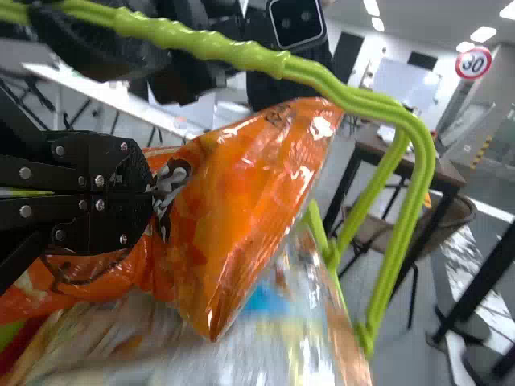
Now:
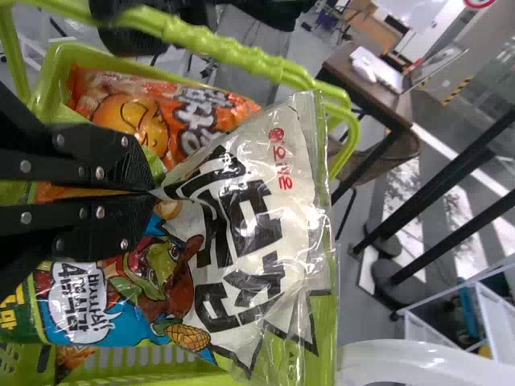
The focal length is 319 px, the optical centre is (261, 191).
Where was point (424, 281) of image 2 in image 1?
out of view
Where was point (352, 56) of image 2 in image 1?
[379, 134]
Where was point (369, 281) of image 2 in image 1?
[466, 378]
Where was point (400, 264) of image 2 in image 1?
[496, 349]
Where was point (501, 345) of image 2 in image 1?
out of view
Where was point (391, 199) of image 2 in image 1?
[454, 271]
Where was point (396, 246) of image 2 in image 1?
[482, 327]
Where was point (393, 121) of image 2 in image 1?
[443, 183]
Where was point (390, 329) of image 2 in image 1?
out of view
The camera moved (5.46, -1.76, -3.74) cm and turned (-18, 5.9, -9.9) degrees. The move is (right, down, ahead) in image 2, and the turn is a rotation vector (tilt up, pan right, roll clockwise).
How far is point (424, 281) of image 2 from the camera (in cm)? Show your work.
Same point in image 1: out of view, so can't triangulate
Depth by eye ≈ 218.9 cm
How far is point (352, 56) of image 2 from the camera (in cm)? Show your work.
Same point in image 1: (379, 134)
Lens distortion: small
With the camera's turn undone = (379, 134) rotated by (18, -5.9, 9.9) degrees = (370, 46)
Shift in x = 370 − 352 = 18 px
Pixels from centre = 370 − 261 = 109 px
Depth = (focal length × move right − pixels from centre × move ahead) / shift = (319 × 5.46 − 109 × (-3.74)) / 18 = (1741.74 − (-407.66)) / 18 = 2149.4 / 18 = 119.4 cm
